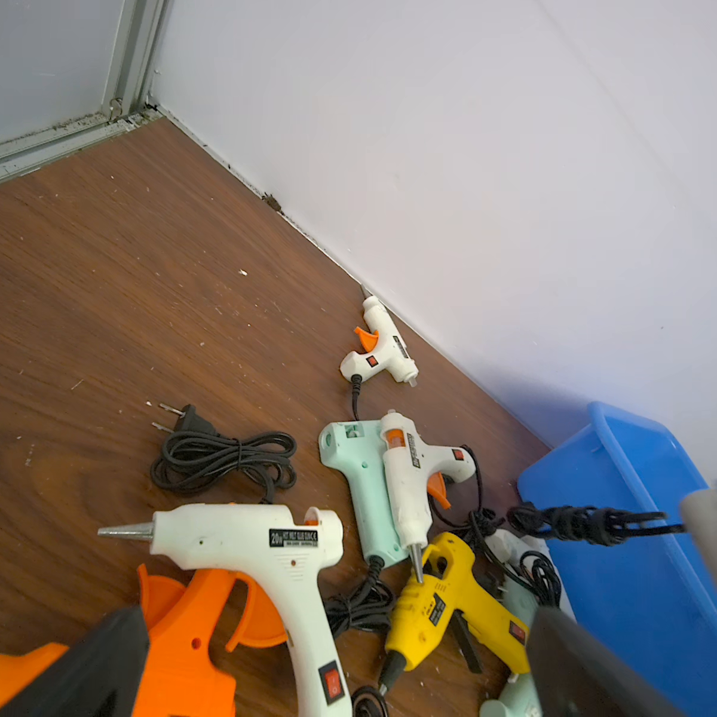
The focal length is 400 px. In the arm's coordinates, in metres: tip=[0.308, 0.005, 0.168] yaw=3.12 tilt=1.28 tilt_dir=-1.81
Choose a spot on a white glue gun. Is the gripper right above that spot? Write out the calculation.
White glue gun: pixel (247, 539)
Where the gripper would land: (135, 697)
Error right in the image: about 0.023 m
Error up in the image: about 0.059 m
Image right, in the arm's axes = (cos(yaw), sin(yaw)) = (cos(3.12), sin(3.12)) = (-1.000, 0.022)
Image up, in the arm's axes = (-sin(yaw), cos(yaw)) = (-0.022, -1.000)
Move = error right * image right + error up * image up = 0.023 * (-1.000, 0.022) + 0.059 * (-0.022, -1.000) = (-0.024, -0.058) m
New position = tip + move = (0.308, 0.005) + (-0.024, -0.058) = (0.284, -0.053) m
Distance to move = sqrt((-0.024)^2 + (-0.058)^2) = 0.063 m
Lined up (within 0.02 m)? 0.063 >= 0.02, so no
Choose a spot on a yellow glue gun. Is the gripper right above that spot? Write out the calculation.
Yellow glue gun: pixel (450, 593)
Where the gripper would land: (135, 697)
Error right in the image: about 0.198 m
Error up in the image: about 0.069 m
Image right, in the arm's axes = (cos(yaw), sin(yaw)) = (cos(3.12), sin(3.12)) = (-1.000, 0.022)
Image up, in the arm's axes = (-sin(yaw), cos(yaw)) = (-0.022, -1.000)
Move = error right * image right + error up * image up = 0.198 * (-1.000, 0.022) + 0.069 * (-0.022, -1.000) = (-0.200, -0.065) m
New position = tip + move = (0.308, 0.005) + (-0.200, -0.065) = (0.108, -0.060) m
Distance to move = sqrt((-0.200)^2 + (-0.065)^2) = 0.210 m
Lined up (within 0.02 m)? 0.210 >= 0.02, so no
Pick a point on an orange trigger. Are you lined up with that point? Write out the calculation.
Orange trigger: pixel (438, 489)
Where the gripper would land: (135, 697)
Error right in the image: about 0.192 m
Error up in the image: about 0.143 m
Image right, in the arm's axes = (cos(yaw), sin(yaw)) = (cos(3.12), sin(3.12)) = (-1.000, 0.022)
Image up, in the arm's axes = (-sin(yaw), cos(yaw)) = (-0.022, -1.000)
Move = error right * image right + error up * image up = 0.192 * (-1.000, 0.022) + 0.143 * (-0.022, -1.000) = (-0.195, -0.139) m
New position = tip + move = (0.308, 0.005) + (-0.195, -0.139) = (0.113, -0.134) m
Distance to move = sqrt((-0.195)^2 + (-0.139)^2) = 0.239 m
Lined up (within 0.02 m)? 0.239 >= 0.02, so no
